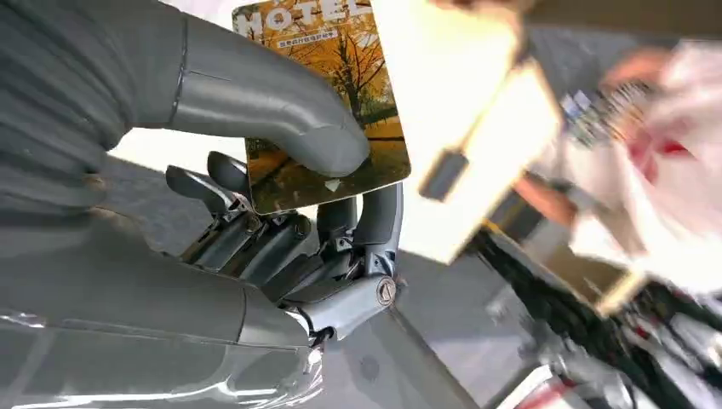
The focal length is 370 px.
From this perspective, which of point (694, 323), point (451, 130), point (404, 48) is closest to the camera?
point (404, 48)

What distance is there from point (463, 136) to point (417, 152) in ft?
0.257

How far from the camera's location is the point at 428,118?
0.415m

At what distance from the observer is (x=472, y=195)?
1.879 feet

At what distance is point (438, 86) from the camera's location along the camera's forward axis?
39.3 cm

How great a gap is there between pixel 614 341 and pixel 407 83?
186.0cm

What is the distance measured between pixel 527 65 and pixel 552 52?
31mm

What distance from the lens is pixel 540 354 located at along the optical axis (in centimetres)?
175.3

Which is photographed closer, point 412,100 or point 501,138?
point 412,100

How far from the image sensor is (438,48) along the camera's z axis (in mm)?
362

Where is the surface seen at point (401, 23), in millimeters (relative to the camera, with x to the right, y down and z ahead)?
(35, -161, 320)

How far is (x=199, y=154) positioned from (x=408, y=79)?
0.677 ft

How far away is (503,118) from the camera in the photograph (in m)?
0.498

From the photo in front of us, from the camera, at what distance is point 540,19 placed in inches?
14.22

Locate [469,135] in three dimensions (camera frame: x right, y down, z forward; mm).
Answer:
(140, -93, 477)

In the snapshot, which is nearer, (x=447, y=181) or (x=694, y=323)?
(x=447, y=181)

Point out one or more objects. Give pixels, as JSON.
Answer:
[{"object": "card", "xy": [366, 77]}]

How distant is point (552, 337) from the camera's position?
1707mm
